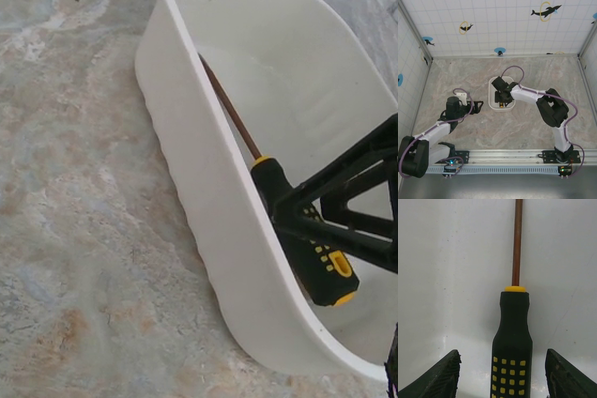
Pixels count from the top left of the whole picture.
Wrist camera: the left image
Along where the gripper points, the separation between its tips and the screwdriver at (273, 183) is 6.2 inches.
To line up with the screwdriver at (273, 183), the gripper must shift right.
